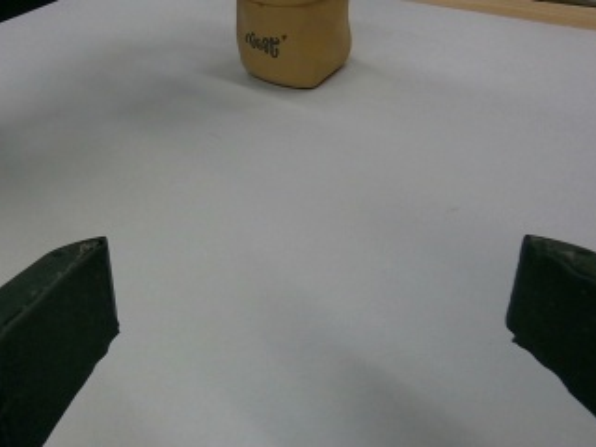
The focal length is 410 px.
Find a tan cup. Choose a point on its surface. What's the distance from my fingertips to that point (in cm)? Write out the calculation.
Where the fingertips would meet: pixel (305, 246), depth ≈ 11.2 cm
Tan cup: pixel (295, 41), depth ≈ 26.6 cm
Forward = object depth − fingertip depth = 26.6 − 11.2 = 15.4 cm
Right of the fingertips ≈ 0.6 cm
Down from the fingertips ≈ -12.6 cm
Distance = √(forward² + right² + down²) = √(15.4² + 0.6² + (-12.6)²) = 19.9 cm
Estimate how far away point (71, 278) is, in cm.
7.4
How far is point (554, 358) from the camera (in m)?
0.078
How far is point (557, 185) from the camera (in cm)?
19.4
